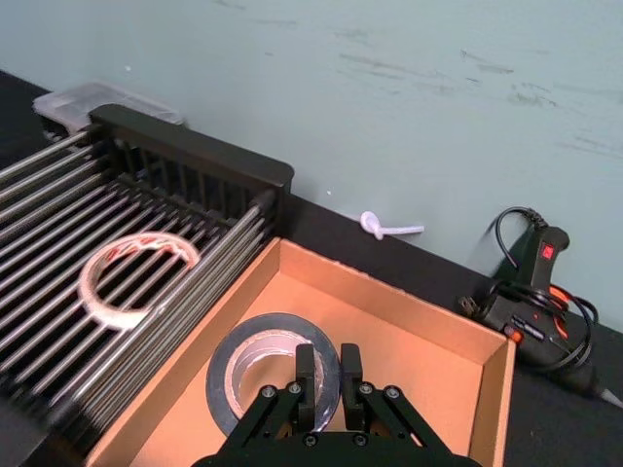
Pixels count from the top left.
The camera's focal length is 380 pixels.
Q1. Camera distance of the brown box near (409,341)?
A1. 12.3 inches.

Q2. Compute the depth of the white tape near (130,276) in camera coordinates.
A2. 12.3 inches.

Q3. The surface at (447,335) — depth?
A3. 11.8 inches.

